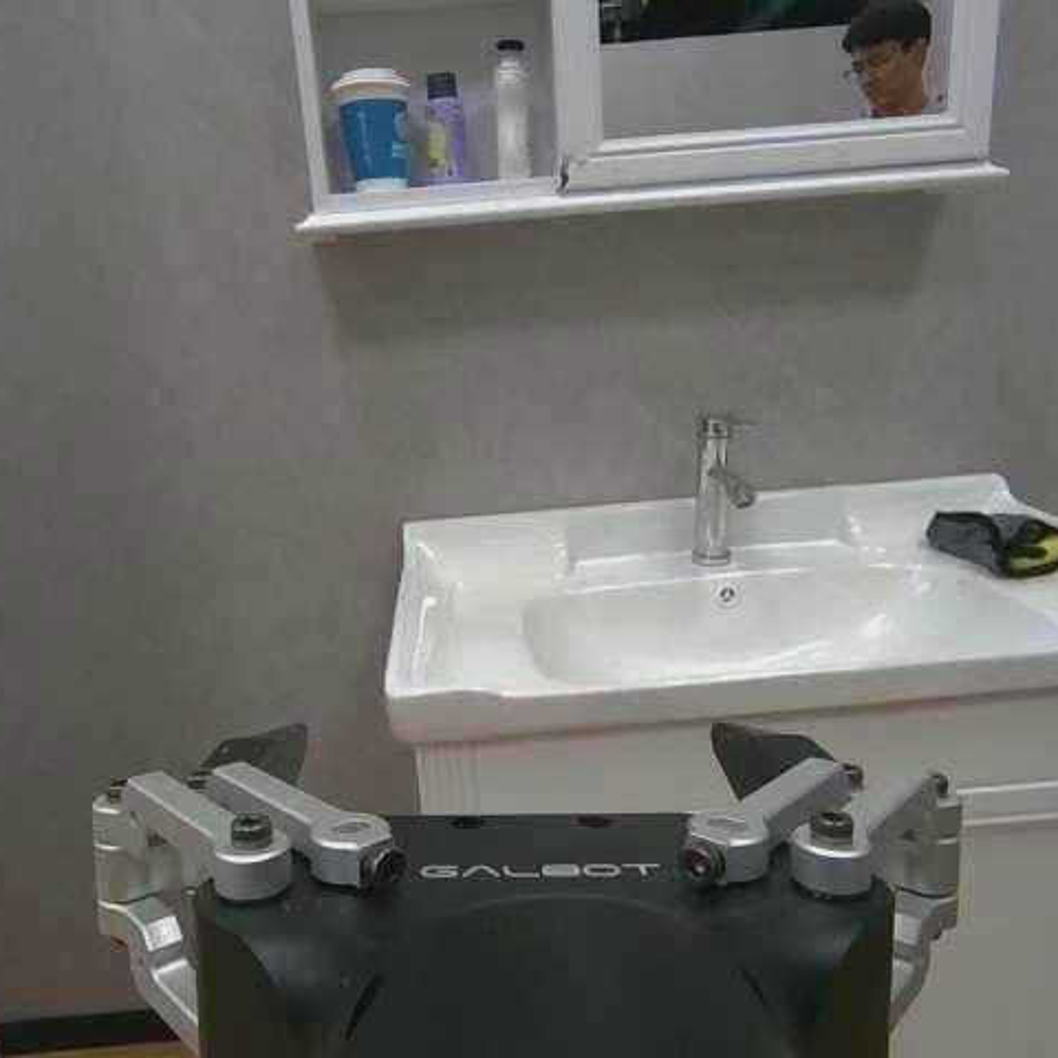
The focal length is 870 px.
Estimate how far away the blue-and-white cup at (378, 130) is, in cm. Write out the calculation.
True size ≈ 7.1 cm
Edges: (342, 130), (406, 130)
Apparent size = 406 − 342 = 64 px
Depth = focal length × true size ÷ apparent size = 870 × 7.1 ÷ 64 = 96.5 cm
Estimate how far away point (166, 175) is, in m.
1.049
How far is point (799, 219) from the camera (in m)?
1.083
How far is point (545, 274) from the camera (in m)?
1.090
